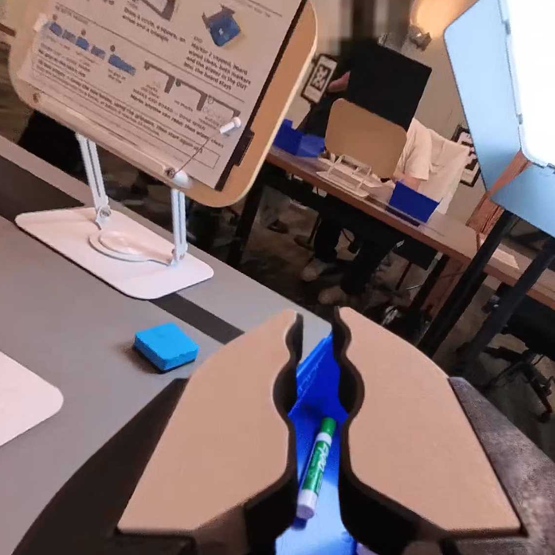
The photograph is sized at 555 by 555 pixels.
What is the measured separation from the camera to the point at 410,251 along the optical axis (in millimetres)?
1631

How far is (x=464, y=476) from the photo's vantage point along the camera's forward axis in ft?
0.206

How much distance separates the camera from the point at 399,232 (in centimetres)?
164.7

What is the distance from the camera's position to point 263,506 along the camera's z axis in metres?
0.063

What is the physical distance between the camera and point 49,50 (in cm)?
53.9

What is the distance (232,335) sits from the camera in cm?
51.3

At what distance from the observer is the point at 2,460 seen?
28.6 centimetres
